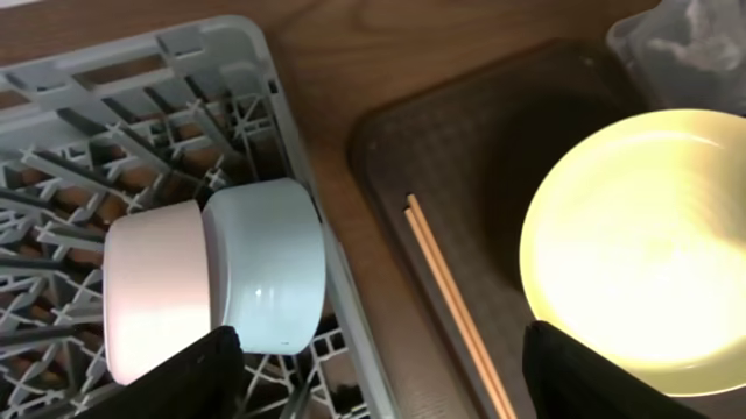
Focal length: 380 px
> The brown tray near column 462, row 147: still ahead of the fingertips after they advance 0.2 meters in the direction they face? True or false?
True.
> Determine the axial distance between the fingertips and the yellow plate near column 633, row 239. Tell me briefly.
Around 0.171 meters forward.
> Where does the light blue bowl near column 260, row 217 sit laterally compared with the fingertips? Tell me briefly.
0.065 meters to the left, roughly.
> Follow the gripper's pointing line: does it get within 0.038 meters of the brown tray? True or false?
False.
